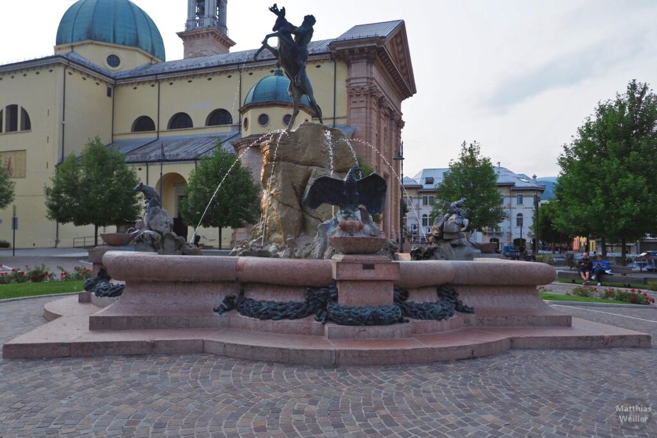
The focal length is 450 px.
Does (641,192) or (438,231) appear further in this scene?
(641,192)

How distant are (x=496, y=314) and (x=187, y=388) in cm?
487

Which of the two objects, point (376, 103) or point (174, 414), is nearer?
point (174, 414)

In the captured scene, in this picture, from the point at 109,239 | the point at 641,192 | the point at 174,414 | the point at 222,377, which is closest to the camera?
the point at 174,414

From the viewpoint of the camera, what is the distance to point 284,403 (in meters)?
4.25

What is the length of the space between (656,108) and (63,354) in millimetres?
30053

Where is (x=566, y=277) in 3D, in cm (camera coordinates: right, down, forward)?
(1191, 292, 2233)

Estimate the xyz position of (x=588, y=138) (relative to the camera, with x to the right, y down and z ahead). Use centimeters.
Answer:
(1563, -486, 2684)

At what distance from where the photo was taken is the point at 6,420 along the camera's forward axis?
383cm

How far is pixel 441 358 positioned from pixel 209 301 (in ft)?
11.1

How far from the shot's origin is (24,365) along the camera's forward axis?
5242 millimetres

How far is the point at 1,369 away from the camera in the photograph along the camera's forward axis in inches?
201

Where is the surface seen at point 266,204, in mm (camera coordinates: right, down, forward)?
(-1411, -322, 10180)

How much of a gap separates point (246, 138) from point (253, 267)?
2738 centimetres

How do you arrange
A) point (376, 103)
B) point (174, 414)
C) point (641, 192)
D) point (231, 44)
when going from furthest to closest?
point (231, 44) > point (376, 103) > point (641, 192) > point (174, 414)

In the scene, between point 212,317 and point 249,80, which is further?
point 249,80

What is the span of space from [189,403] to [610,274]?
21943 millimetres

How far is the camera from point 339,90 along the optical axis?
39969mm

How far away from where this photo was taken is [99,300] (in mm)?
8258

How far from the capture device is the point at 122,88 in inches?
1898

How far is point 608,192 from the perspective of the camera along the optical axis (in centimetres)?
2472

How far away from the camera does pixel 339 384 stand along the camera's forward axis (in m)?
4.76

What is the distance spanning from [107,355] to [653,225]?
27531 millimetres
